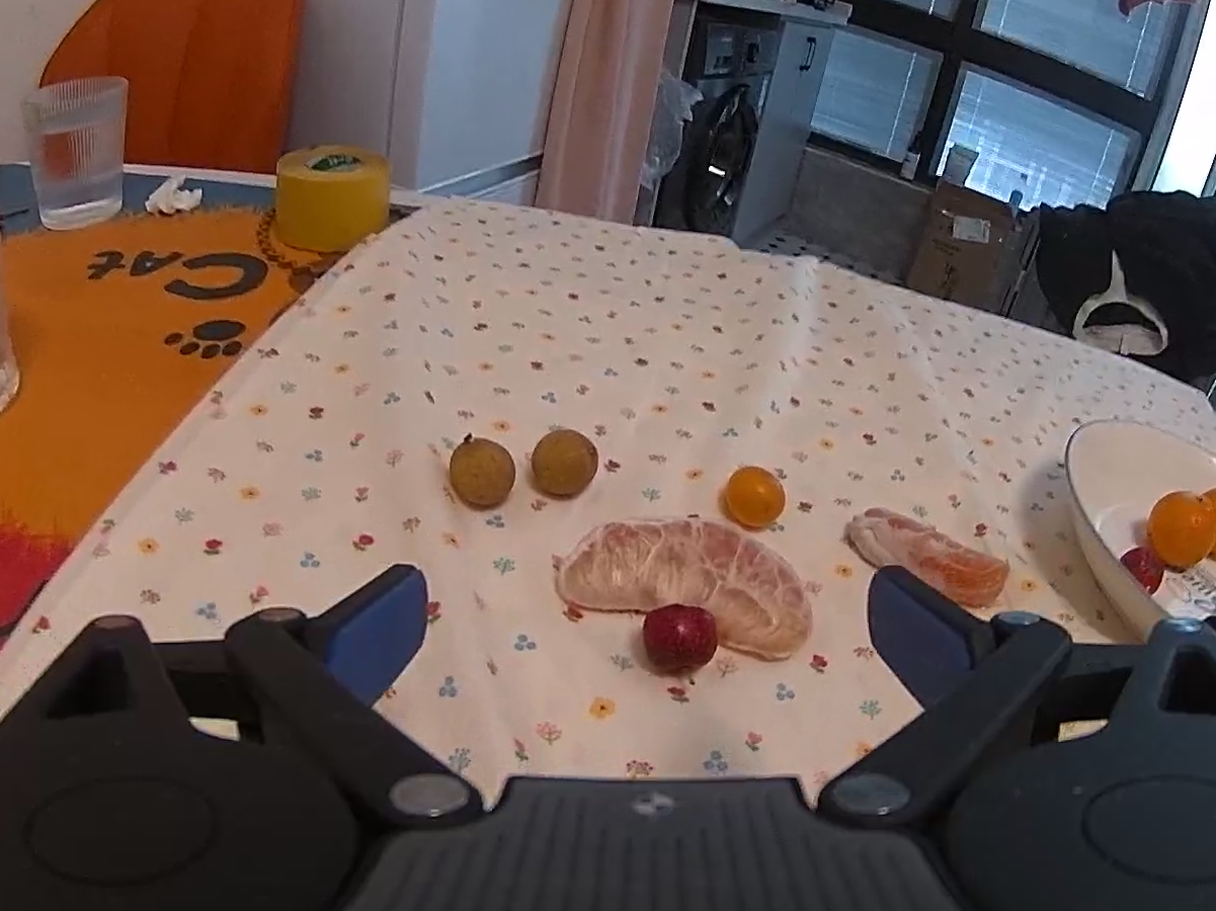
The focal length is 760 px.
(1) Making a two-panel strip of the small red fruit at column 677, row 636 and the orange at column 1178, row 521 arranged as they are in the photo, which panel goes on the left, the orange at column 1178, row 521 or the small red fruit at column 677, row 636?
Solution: the small red fruit
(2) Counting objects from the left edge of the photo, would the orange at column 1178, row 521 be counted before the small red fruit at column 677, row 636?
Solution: no
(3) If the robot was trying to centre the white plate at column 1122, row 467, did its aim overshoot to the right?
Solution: no
